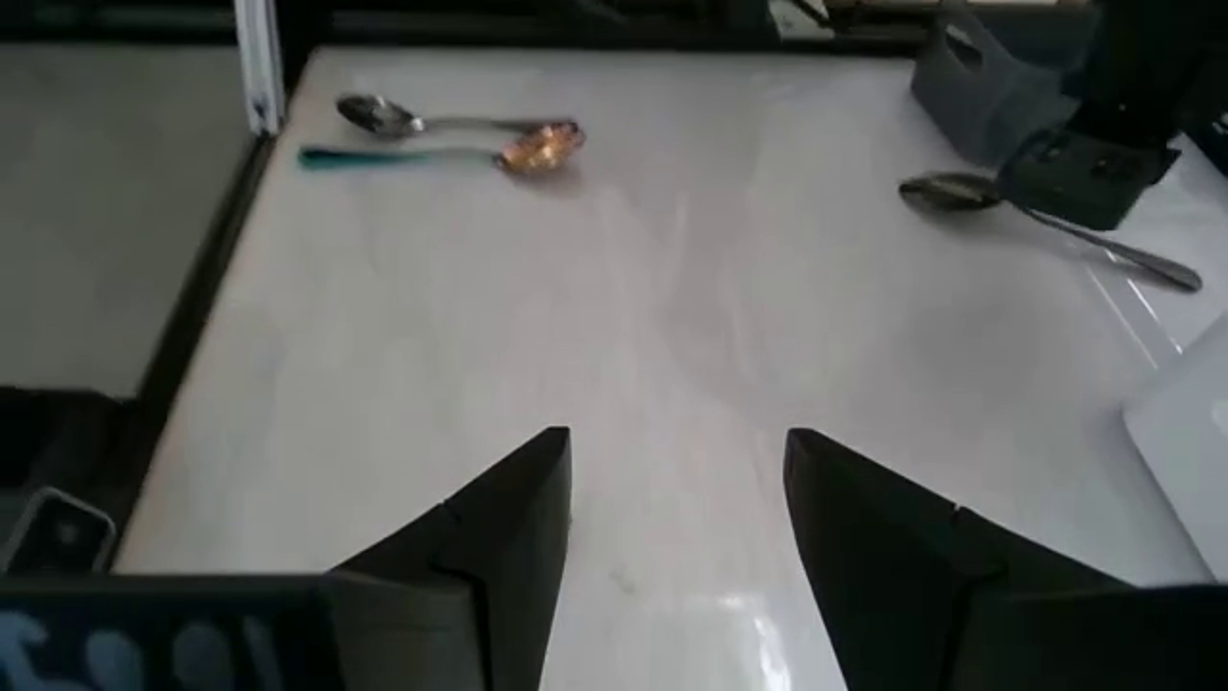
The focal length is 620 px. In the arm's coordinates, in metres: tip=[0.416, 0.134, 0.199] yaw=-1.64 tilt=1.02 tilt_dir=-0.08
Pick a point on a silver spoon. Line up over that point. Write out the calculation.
Silver spoon: at (365, 108)
Where the gripper would land: (636, 675)
Error right in the picture: about -0.192 m
Error up in the picture: about 0.353 m
Picture right, in the arm's axes = (cos(yaw), sin(yaw)) = (cos(-1.64), sin(-1.64)) = (-0.069, -0.998)
Picture up, in the arm's axes = (-sin(yaw), cos(yaw)) = (0.998, -0.069)
Move = error right * picture right + error up * picture up = -0.192 * (-0.069, -0.998) + 0.353 * (0.998, -0.069) = (0.366, 0.167) m
Target = tip + move = (0.416, 0.134) + (0.366, 0.167) = (0.782, 0.301) m
Length of the move = sqrt(0.366^2 + 0.167^2) = 0.402 m
Lined up before moving (within 0.02 m)? 0.402 >= 0.02, so no
